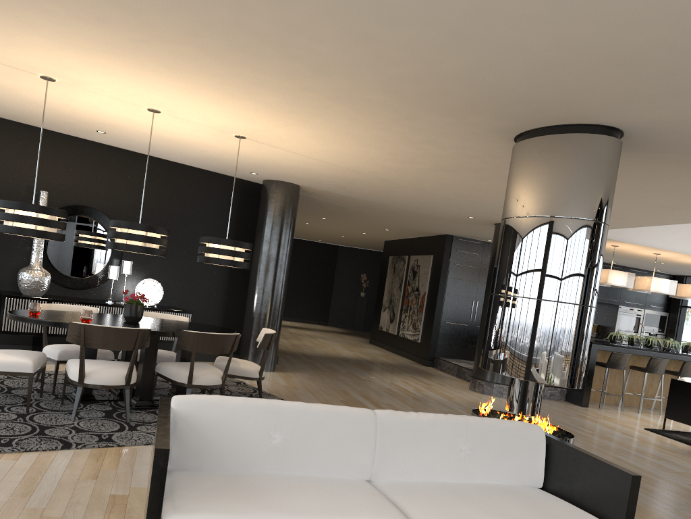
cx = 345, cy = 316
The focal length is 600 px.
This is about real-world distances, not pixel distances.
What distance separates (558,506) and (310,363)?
7643 millimetres

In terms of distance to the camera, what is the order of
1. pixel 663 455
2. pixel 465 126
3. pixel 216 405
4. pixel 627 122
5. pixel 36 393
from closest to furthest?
pixel 216 405 → pixel 627 122 → pixel 465 126 → pixel 36 393 → pixel 663 455

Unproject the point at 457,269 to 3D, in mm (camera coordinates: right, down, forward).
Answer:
(2292, -957, 12227)

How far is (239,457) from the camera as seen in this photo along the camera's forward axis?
8.75 feet

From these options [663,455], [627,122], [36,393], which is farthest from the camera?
[663,455]

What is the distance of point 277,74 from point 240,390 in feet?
12.8

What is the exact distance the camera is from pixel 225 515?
2114mm

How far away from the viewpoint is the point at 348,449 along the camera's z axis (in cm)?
281

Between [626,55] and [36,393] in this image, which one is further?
[36,393]

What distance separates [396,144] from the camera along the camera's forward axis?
5.49 metres

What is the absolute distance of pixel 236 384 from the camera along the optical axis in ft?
23.9

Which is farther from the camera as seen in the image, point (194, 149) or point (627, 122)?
point (194, 149)

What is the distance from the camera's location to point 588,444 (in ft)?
22.3

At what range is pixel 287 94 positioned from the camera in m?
4.46

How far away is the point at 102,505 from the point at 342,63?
2942 mm

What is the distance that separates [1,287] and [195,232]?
254 cm

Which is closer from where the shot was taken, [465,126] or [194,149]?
[465,126]

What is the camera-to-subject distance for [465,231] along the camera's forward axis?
11.2m

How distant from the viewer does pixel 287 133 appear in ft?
18.5

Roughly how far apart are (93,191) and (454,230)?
653 cm

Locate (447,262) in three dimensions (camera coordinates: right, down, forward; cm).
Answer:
(208, -110, 1217)

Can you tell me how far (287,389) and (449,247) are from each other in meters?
5.94

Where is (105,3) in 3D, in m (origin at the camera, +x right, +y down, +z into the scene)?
(-1.32, -1.73, 3.29)
